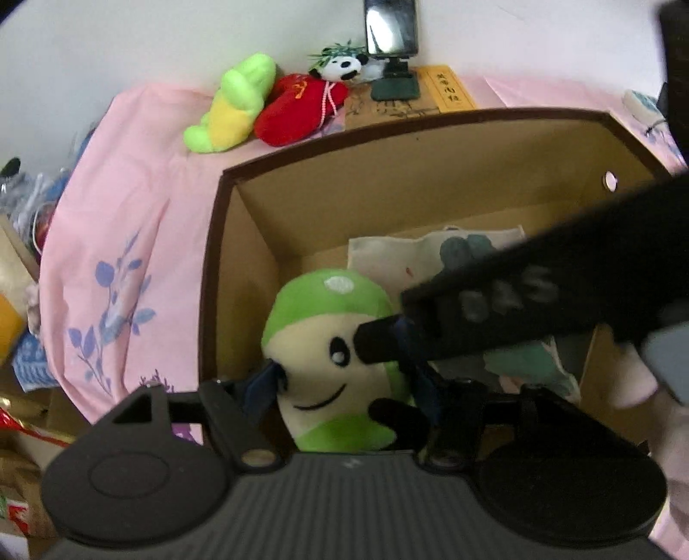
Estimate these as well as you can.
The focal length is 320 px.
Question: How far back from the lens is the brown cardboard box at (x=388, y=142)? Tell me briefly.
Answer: Roughly 8 inches from the viewpoint.

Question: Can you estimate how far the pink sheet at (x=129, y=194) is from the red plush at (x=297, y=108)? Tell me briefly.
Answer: It's about 10 inches.

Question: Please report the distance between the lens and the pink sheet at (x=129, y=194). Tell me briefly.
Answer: The depth is 14 inches.

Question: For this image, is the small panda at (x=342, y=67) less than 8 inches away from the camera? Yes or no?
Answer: no

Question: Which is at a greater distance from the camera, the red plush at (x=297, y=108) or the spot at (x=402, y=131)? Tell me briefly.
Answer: The red plush at (x=297, y=108) is farther.

